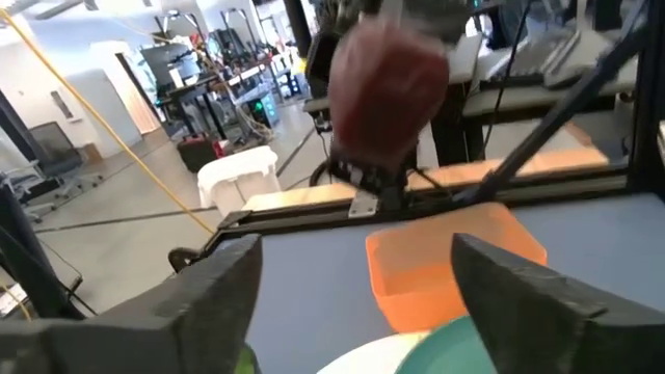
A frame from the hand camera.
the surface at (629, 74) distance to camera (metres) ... 0.66
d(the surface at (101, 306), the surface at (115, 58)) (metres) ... 4.46
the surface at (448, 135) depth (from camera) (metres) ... 0.86
